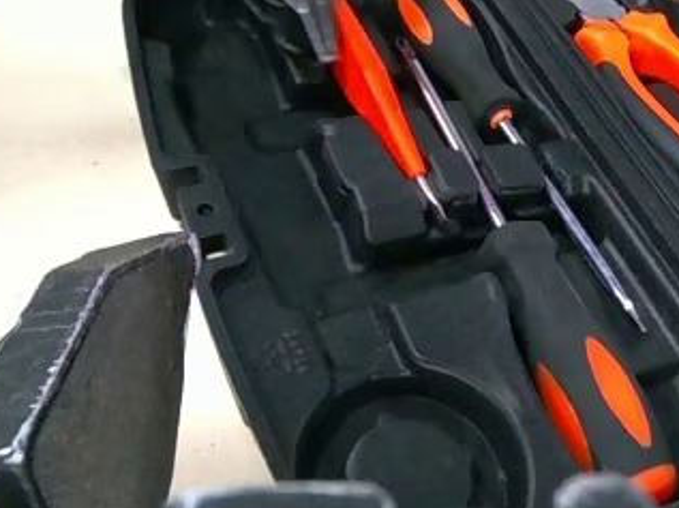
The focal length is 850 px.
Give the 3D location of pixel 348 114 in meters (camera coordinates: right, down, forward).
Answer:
(0.003, -0.049, 0.297)

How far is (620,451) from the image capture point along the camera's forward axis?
8.50 inches

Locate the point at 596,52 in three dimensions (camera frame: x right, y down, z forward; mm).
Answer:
(96, -75, 307)

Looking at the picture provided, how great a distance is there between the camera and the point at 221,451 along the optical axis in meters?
0.228

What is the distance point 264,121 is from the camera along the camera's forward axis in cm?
29.1

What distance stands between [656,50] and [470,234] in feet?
0.375

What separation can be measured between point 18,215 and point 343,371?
0.116m

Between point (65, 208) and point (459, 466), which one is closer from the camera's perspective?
point (459, 466)

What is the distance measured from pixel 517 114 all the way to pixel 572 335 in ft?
0.305

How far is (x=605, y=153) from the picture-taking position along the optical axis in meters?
0.276

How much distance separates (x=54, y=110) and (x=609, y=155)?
0.622 feet

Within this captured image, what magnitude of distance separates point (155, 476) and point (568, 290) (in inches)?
7.34

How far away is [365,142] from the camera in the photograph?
27.8cm

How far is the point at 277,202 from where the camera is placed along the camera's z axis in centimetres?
27.1

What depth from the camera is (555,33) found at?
0.308 meters

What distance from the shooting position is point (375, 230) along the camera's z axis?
0.257 meters

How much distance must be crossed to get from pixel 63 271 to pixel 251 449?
6.28 inches

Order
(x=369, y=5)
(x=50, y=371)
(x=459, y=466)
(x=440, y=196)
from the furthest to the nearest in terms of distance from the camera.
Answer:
(x=369, y=5)
(x=440, y=196)
(x=459, y=466)
(x=50, y=371)

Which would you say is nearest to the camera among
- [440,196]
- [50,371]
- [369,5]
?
[50,371]

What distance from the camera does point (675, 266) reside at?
254 mm

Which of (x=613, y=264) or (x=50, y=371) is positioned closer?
(x=50, y=371)

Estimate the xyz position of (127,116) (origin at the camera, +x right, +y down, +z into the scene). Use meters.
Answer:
(-0.073, -0.048, 0.299)

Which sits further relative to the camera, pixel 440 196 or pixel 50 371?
pixel 440 196
